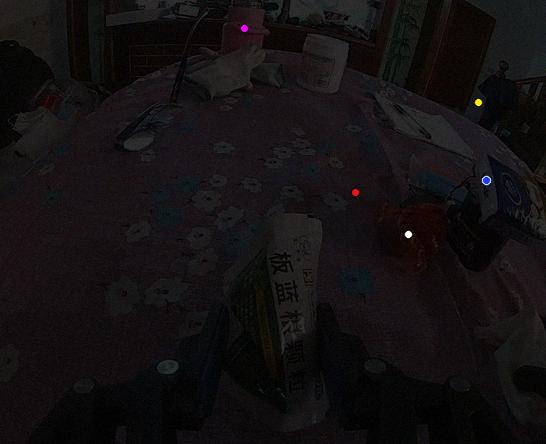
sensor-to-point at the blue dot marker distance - 16.5 cm
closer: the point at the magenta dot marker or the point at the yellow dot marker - the point at the magenta dot marker
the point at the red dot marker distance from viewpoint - 26.3 cm
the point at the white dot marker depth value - 19.1 cm
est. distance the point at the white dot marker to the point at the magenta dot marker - 44.8 cm
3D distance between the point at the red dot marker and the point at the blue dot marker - 12.4 cm
